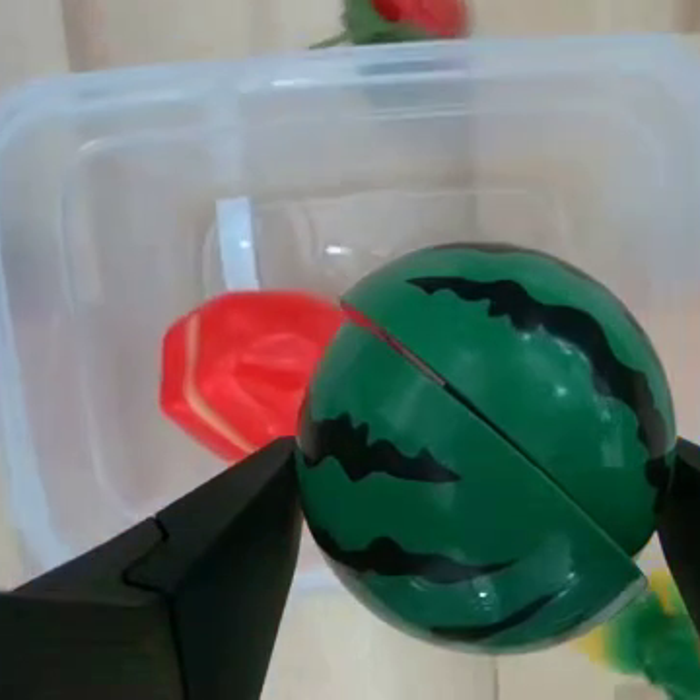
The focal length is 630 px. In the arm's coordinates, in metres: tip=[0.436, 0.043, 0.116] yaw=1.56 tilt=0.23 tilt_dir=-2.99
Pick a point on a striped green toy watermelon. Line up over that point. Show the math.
Striped green toy watermelon: at (481, 467)
Spot straight below the gripper: (490, 463)
Gap right in the image ≈ -0.003 m
Gap up in the image ≈ 0.009 m
Image right, in the arm's axes = (cos(yaw), sin(yaw)) = (cos(1.56), sin(1.56)) = (0.011, 1.000)
Image up, in the arm's axes = (-sin(yaw), cos(yaw)) = (-1.000, 0.011)
Move = gap right * image right + gap up * image up = -0.003 * (0.011, 1.000) + 0.009 * (-1.000, 0.011) = (-0.009, -0.003) m
Goal = tip + move = (0.436, 0.043) + (-0.009, -0.003) = (0.427, 0.040) m
Length of the move = sqrt((-0.009)^2 + (-0.003)^2) = 0.009 m
Lined up before the move (within 0.02 m)? 0.009 < 0.02, so yes
